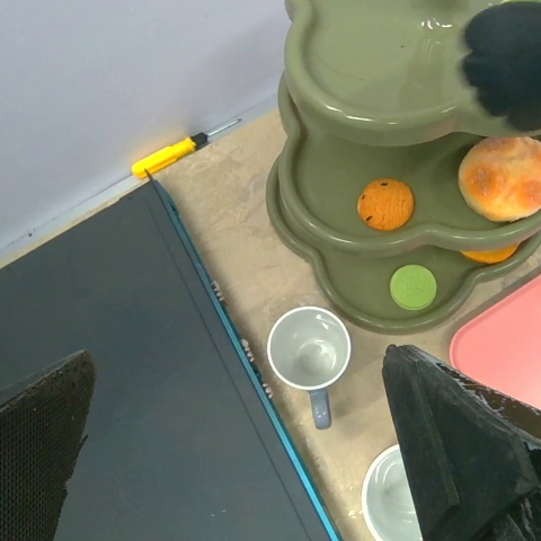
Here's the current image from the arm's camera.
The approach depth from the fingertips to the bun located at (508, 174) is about 189 mm.
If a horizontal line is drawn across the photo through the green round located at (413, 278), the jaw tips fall below it.
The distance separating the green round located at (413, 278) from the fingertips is 358 mm.
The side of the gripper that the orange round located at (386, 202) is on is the right.
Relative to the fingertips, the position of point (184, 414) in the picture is lower.
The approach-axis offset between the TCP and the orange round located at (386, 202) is 202 mm.
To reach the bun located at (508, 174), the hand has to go right.
